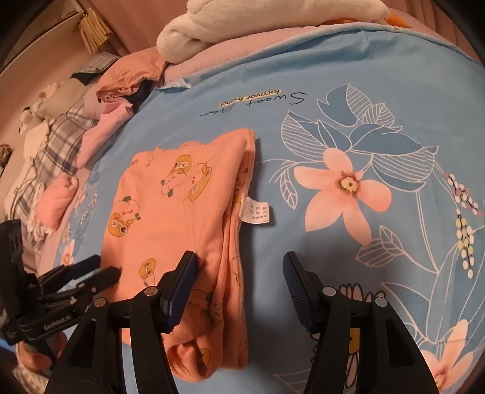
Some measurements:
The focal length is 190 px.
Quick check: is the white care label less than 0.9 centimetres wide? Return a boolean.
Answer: false
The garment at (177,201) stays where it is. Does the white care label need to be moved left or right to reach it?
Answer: left
